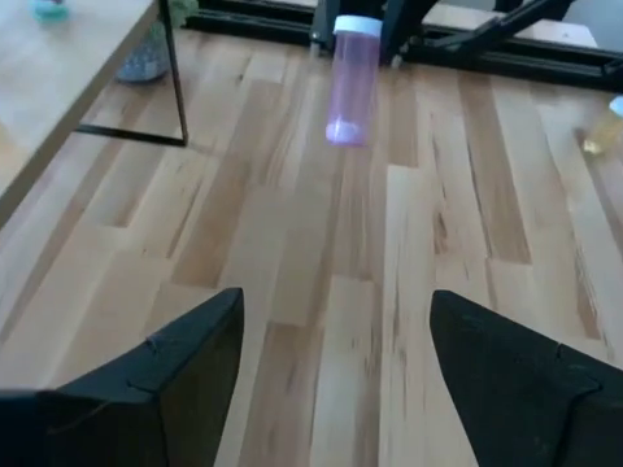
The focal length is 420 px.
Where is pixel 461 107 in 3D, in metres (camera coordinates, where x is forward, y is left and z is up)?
(0.504, -0.179, 0.151)

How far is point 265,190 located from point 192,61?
23.0 cm

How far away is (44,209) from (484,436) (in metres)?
0.391

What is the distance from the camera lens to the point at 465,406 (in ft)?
0.295

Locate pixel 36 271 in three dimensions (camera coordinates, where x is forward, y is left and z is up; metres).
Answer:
(0.325, 0.215, -0.030)

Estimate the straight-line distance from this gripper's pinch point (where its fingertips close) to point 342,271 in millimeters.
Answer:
242

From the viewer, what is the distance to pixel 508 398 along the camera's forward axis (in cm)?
7.5

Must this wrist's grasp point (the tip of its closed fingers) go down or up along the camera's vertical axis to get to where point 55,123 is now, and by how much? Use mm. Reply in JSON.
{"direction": "up", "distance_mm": 77}

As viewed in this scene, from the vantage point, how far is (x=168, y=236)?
0.356 m

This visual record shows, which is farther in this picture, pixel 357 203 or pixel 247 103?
pixel 247 103

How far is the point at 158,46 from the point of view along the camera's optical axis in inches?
17.68

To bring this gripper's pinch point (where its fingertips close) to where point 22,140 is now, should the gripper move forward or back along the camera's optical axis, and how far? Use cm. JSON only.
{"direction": "forward", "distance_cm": 9.6}

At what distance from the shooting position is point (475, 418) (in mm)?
85

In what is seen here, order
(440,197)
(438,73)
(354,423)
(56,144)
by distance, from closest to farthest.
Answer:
1. (56,144)
2. (354,423)
3. (440,197)
4. (438,73)

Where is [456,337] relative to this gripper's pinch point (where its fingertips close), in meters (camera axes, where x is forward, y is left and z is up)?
(-0.017, -0.023, -0.003)

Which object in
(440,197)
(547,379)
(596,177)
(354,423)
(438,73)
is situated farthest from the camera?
(438,73)

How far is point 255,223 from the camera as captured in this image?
0.372 metres

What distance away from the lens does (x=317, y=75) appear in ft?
1.702

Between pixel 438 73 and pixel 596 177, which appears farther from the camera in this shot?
pixel 438 73

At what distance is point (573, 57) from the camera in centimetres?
56.3

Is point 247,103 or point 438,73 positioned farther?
point 438,73

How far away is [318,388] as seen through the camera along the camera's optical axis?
290 millimetres

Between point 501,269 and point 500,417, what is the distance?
0.316 metres

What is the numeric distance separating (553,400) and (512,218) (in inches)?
14.73

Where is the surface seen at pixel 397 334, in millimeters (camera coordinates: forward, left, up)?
(320, -66, -76)

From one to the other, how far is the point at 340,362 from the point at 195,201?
193 mm

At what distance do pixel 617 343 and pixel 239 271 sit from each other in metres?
0.305
